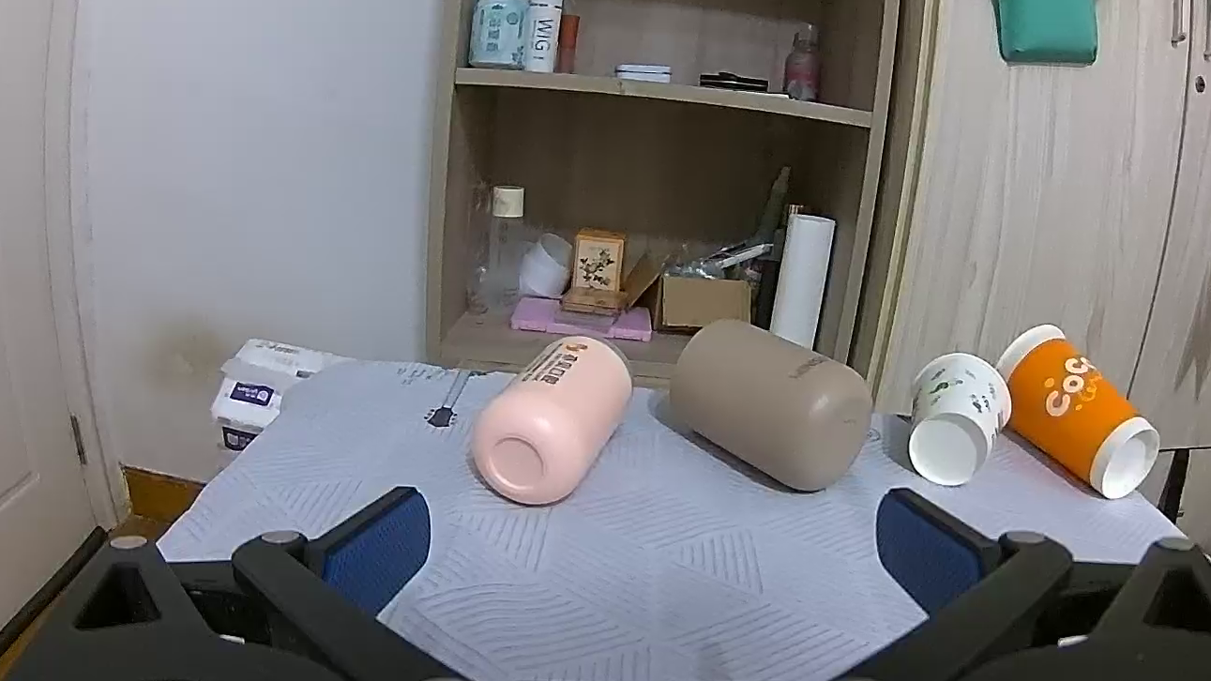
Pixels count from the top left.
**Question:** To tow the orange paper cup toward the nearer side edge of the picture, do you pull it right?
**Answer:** yes

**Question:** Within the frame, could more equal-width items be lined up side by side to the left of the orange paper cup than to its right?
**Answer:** yes

